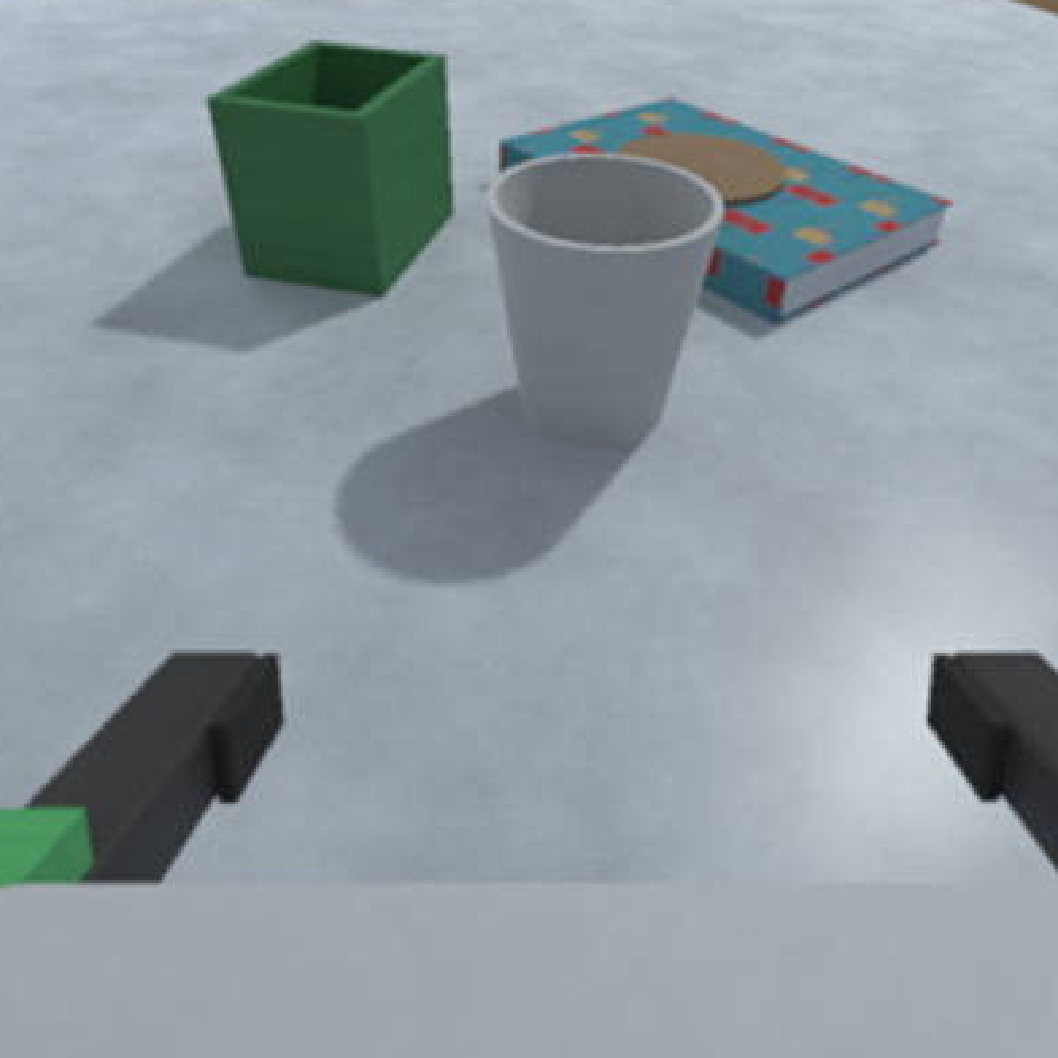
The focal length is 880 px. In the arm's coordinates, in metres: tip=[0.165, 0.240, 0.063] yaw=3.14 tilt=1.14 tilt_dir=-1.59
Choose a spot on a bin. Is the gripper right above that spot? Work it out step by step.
Bin: at (336, 165)
Going straight down, the gripper lands at: (577, 985)
Gap right in the picture: about -0.097 m
Gap up in the picture: about 0.268 m
Picture right, in the arm's axes = (cos(yaw), sin(yaw)) = (cos(3.14), sin(3.14)) = (-1.000, 0.002)
Picture up, in the arm's axes = (-sin(yaw), cos(yaw)) = (-0.002, -1.000)
Move = gap right * picture right + gap up * picture up = -0.097 * (-1.000, 0.002) + 0.268 * (-0.002, -1.000) = (0.096, -0.268) m
New position = tip + move = (0.165, 0.240) + (0.096, -0.268) = (0.261, -0.028) m
Distance to move = sqrt(0.096^2 + (-0.268)^2) = 0.285 m
Lined up (within 0.02 m)? 0.285 >= 0.02, so no
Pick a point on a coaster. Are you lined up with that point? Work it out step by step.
Coaster: at (716, 163)
Going straight down, the gripper lands at: (577, 985)
Gap right in the picture: about 0.068 m
Gap up in the picture: about 0.369 m
Picture right, in the arm's axes = (cos(yaw), sin(yaw)) = (cos(3.14), sin(3.14)) = (-1.000, 0.002)
Picture up, in the arm's axes = (-sin(yaw), cos(yaw)) = (-0.002, -1.000)
Move = gap right * picture right + gap up * picture up = 0.068 * (-1.000, 0.002) + 0.369 * (-0.002, -1.000) = (-0.069, -0.369) m
New position = tip + move = (0.165, 0.240) + (-0.069, -0.369) = (0.096, -0.129) m
Distance to move = sqrt((-0.069)^2 + (-0.369)^2) = 0.375 m
Lined up (within 0.02 m)? 0.375 >= 0.02, so no
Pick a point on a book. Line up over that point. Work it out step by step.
Book: at (784, 233)
Going straight down, the gripper lands at: (577, 985)
Gap right in the picture: about 0.091 m
Gap up in the picture: about 0.298 m
Picture right, in the arm's axes = (cos(yaw), sin(yaw)) = (cos(3.14), sin(3.14)) = (-1.000, 0.002)
Picture up, in the arm's axes = (-sin(yaw), cos(yaw)) = (-0.002, -1.000)
Move = gap right * picture right + gap up * picture up = 0.091 * (-1.000, 0.002) + 0.298 * (-0.002, -1.000) = (-0.092, -0.298) m
New position = tip + move = (0.165, 0.240) + (-0.092, -0.298) = (0.073, -0.058) m
Distance to move = sqrt((-0.092)^2 + (-0.298)^2) = 0.312 m
Already lined up (within 0.02 m)? 0.312 >= 0.02, so no
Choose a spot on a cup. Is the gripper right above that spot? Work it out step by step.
Cup: at (600, 300)
Going straight down, the gripper lands at: (577, 985)
Gap right in the picture: about 0.004 m
Gap up in the picture: about 0.159 m
Picture right, in the arm's axes = (cos(yaw), sin(yaw)) = (cos(3.14), sin(3.14)) = (-1.000, 0.002)
Picture up, in the arm's axes = (-sin(yaw), cos(yaw)) = (-0.002, -1.000)
Move = gap right * picture right + gap up * picture up = 0.004 * (-1.000, 0.002) + 0.159 * (-0.002, -1.000) = (-0.004, -0.159) m
New position = tip + move = (0.165, 0.240) + (-0.004, -0.159) = (0.161, 0.081) m
Distance to move = sqrt((-0.004)^2 + (-0.159)^2) = 0.159 m
Lined up (within 0.02 m)? 0.159 >= 0.02, so no
